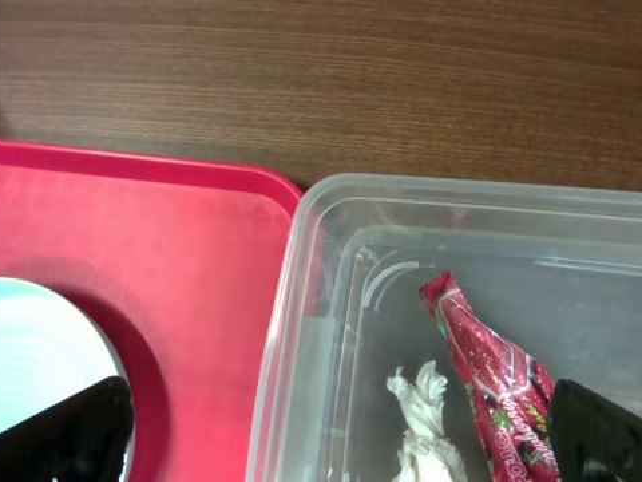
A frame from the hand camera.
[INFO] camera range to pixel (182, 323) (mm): 264
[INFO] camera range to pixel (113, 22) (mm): 311
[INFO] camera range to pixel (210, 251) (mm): 268
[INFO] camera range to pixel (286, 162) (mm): 271
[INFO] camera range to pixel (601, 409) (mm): 76
